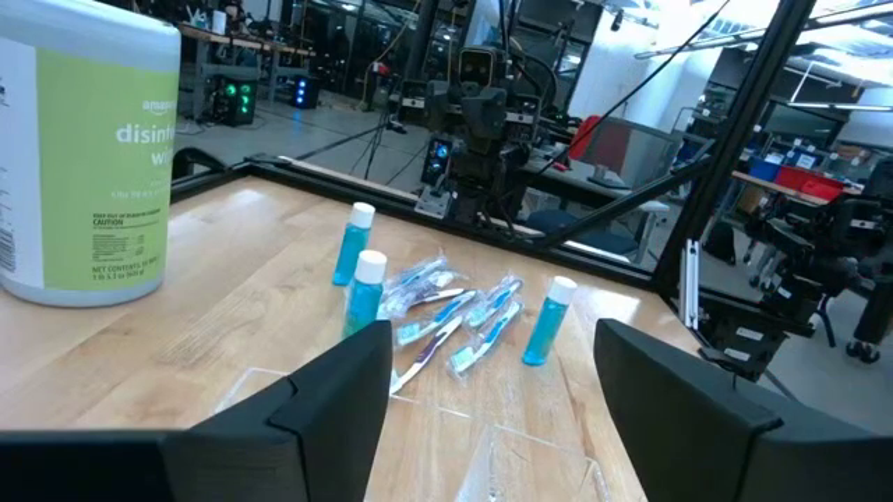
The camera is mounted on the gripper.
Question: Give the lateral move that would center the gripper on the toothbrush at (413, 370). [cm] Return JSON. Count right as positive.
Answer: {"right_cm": -4.2}

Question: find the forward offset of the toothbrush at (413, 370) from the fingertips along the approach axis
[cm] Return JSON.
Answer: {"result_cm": 23.6}

